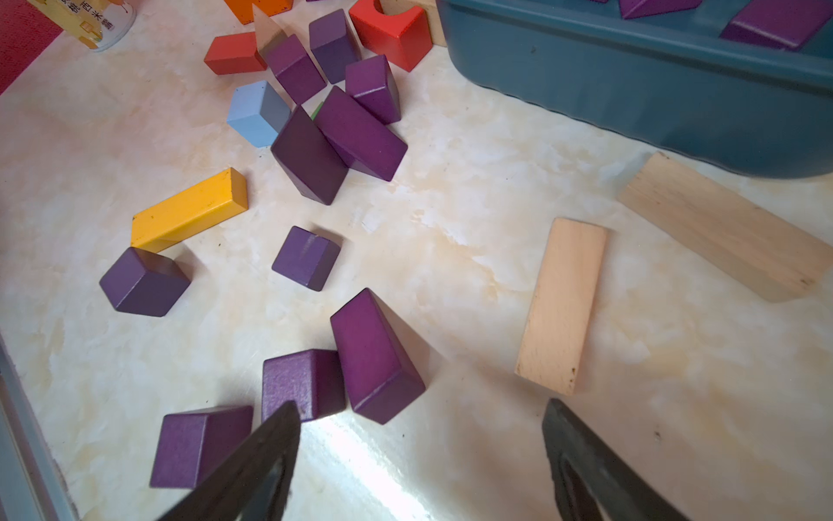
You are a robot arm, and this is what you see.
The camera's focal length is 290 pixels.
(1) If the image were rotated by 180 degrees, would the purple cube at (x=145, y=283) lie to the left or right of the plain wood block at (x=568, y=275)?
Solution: Right
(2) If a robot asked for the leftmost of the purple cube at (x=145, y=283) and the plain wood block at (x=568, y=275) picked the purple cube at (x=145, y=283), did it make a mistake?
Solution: No
